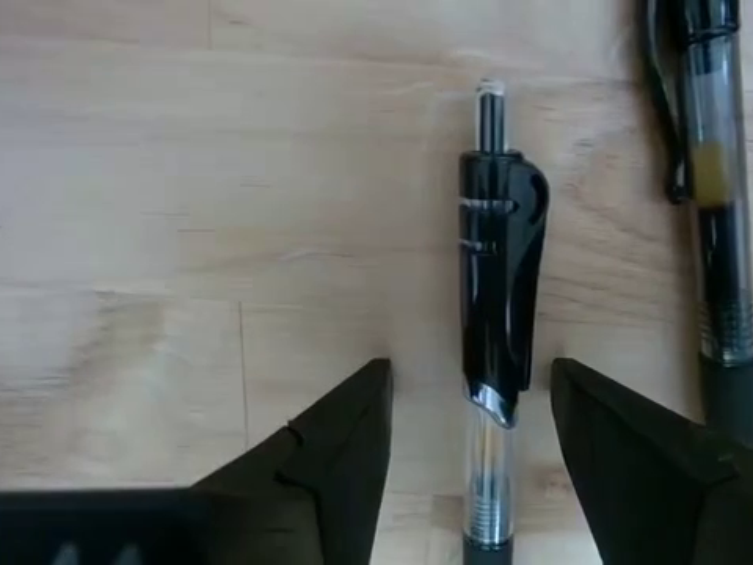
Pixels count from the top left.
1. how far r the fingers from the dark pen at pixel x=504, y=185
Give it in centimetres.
Approximately 4.5 centimetres.
